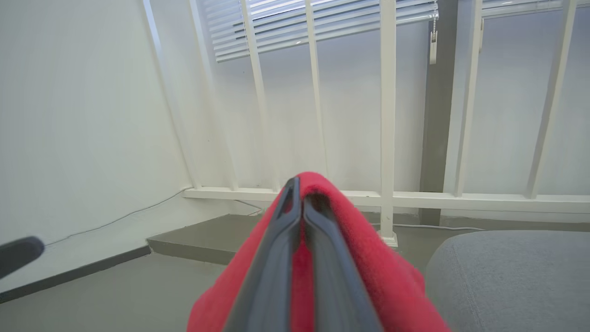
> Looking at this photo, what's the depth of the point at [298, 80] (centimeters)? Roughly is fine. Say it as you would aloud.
Ninety-five centimetres
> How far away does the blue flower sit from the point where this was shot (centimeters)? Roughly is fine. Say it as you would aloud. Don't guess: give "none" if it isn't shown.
none
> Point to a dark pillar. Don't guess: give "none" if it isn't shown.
[437, 138]
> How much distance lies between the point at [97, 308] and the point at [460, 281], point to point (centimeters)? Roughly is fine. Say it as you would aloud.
One hundred nine centimetres
